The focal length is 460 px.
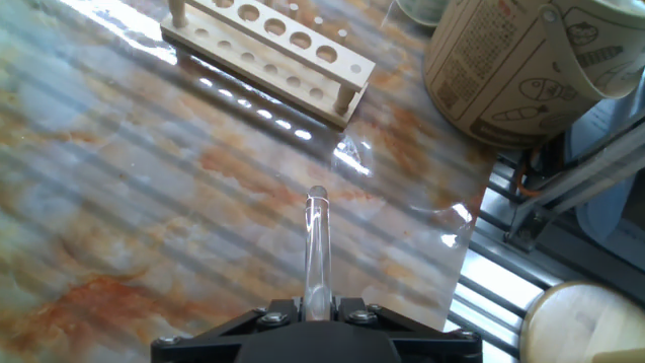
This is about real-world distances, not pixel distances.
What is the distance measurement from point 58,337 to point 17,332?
1.28 inches

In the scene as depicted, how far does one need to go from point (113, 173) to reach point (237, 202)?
0.398ft

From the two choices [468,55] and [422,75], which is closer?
[468,55]

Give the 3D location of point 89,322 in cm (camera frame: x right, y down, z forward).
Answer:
(-19.8, 12.0, 39.4)

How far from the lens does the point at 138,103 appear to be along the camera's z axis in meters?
0.483

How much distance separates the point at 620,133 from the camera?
1.242 ft

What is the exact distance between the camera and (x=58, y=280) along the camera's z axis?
0.403 m

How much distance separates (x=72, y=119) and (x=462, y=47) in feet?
1.322

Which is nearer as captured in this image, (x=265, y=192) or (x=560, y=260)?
(x=265, y=192)

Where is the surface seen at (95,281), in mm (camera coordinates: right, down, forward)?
(-200, 88, 408)

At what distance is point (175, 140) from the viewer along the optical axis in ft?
1.556

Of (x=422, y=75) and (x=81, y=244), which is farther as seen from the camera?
(x=422, y=75)

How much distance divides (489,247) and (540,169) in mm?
118

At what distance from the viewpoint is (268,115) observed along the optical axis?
1.659 ft

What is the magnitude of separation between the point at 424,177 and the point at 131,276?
0.314 meters

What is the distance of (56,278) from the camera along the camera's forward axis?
0.403 metres

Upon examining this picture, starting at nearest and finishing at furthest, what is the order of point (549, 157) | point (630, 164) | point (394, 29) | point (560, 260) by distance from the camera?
1. point (630, 164)
2. point (560, 260)
3. point (549, 157)
4. point (394, 29)

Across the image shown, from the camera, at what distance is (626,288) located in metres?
0.502

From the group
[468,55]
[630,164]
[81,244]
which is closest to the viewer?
[630,164]

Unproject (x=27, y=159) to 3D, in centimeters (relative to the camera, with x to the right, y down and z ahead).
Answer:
(-28.1, -2.1, 44.0)

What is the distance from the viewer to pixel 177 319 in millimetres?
408

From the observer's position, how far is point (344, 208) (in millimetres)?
479

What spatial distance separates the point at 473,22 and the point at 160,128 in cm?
33.1
